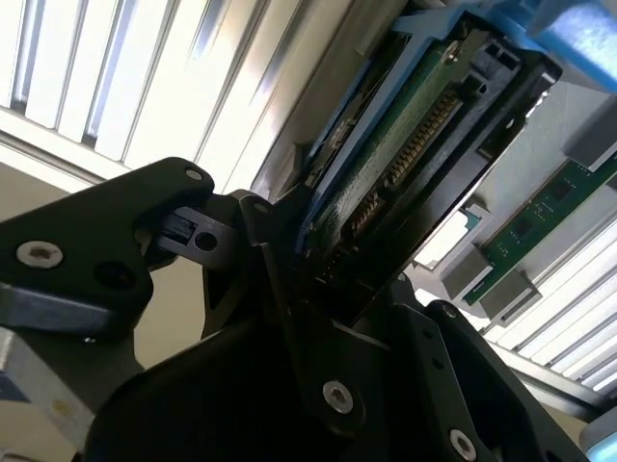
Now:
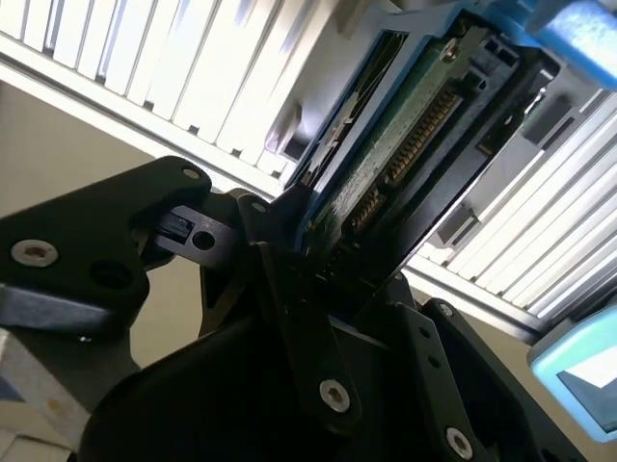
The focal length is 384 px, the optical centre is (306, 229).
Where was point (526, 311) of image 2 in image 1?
[580, 383]
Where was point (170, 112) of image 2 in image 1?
[124, 153]
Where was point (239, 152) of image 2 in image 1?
hidden
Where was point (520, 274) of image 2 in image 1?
[575, 343]
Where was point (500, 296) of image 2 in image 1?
[548, 368]
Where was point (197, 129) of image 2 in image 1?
hidden
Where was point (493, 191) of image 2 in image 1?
[552, 250]
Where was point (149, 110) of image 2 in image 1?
[97, 150]
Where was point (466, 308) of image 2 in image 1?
hidden
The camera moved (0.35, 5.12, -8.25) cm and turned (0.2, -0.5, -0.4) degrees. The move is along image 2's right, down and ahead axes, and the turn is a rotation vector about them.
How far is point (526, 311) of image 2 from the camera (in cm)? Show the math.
Match in image 1: (580, 383)
Lens distortion: small
Without the rotation = (580, 383) rotated by (-0.2, 0.5, 0.4) degrees = (584, 387)
Shift in y = 387 - 311 = 76 px
Pixels from centre = 387 - 229 = 158 px
Depth = (focal length * move down - pixels from centre * move ahead) / shift = (384 * 5.12 - 158 * (-8.25)) / 76 = (1966.08 - (-1303.5)) / 76 = 3269.58 / 76 = 43.0 cm
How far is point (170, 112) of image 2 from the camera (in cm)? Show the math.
Match in image 1: (124, 153)
Lens distortion: small
Without the rotation = (124, 153) rotated by (-0.2, 0.5, 0.4) degrees = (129, 153)
Shift in x = 129 - 170 = -41 px
Pixels from centre = 129 - 306 = -177 px
Depth = (focal length * move right - pixels from centre * move ahead) / shift = (384 * 0.35 - (-177) * (-8.25)) / (-41) = (134.4 - 1460.25) / (-41) = -1325.85 / (-41) = 32.3 cm
